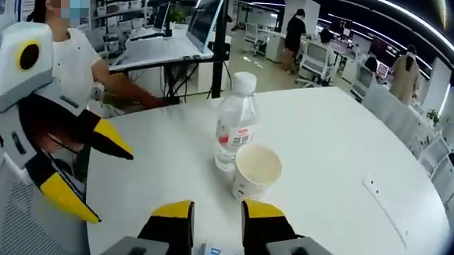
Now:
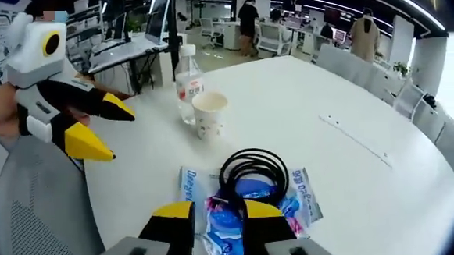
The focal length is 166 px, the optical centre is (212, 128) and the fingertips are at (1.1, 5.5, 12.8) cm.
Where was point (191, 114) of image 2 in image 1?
[228, 159]
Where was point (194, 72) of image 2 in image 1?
[246, 117]
